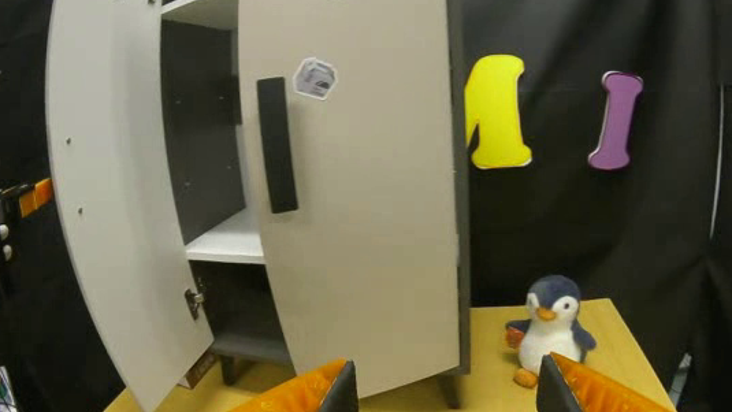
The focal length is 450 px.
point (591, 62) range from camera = 91.2 cm
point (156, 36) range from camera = 64.2 cm
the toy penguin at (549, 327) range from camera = 66.5 cm
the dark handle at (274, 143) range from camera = 49.2 cm
